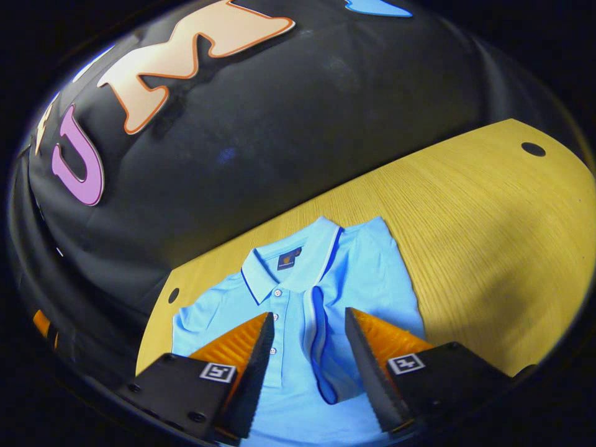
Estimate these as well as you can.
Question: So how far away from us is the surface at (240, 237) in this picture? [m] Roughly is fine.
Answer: 0.42 m

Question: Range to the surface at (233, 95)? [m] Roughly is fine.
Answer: 0.23 m

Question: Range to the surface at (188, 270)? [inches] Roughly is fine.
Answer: 18 in

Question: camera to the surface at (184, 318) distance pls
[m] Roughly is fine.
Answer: 0.30 m

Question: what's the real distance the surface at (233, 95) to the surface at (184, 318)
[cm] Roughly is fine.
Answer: 45 cm

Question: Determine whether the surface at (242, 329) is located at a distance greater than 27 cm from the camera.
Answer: no

